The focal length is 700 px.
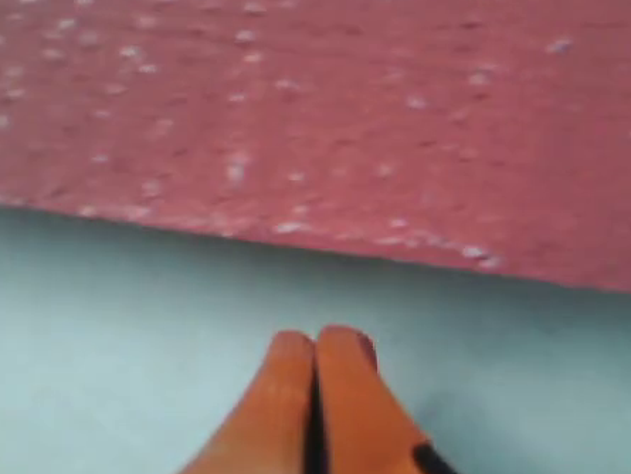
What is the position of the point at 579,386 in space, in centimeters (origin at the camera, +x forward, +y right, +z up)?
(16.1, 6.0, -3.4)

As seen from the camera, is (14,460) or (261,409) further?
(14,460)

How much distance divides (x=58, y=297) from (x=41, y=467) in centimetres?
4.0

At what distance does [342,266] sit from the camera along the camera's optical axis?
0.531ft

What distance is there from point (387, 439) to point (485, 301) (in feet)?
0.273

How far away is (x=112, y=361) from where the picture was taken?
0.166m

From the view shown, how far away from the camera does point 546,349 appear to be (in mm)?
161

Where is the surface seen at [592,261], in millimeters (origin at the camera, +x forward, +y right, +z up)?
(108, 43, -4)

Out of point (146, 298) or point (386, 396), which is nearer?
point (386, 396)

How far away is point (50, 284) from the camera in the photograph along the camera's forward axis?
0.166 meters

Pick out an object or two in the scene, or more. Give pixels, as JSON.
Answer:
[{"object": "brick", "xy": [338, 71]}]

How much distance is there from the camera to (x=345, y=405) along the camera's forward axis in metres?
0.091

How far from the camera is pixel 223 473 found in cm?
7.6

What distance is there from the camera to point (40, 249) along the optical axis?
6.52 inches

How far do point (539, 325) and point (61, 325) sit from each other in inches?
4.35

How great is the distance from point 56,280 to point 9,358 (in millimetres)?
21

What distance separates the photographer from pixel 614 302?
15.9cm
